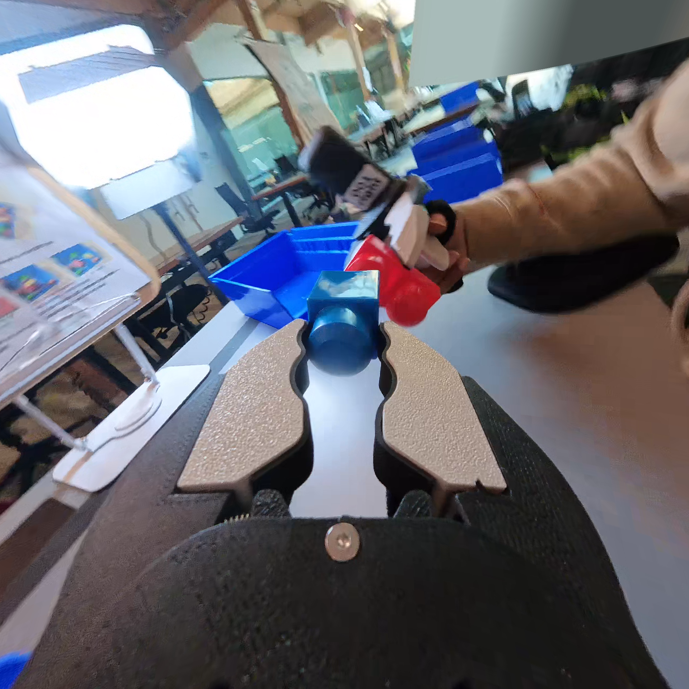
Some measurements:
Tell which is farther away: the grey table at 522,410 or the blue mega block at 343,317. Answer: The grey table
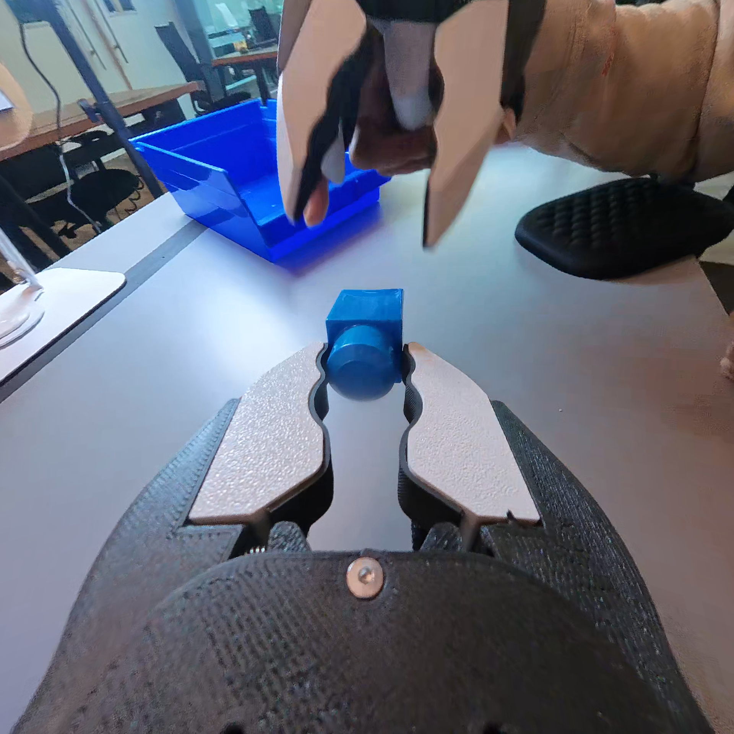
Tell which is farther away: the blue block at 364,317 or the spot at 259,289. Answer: The spot at 259,289
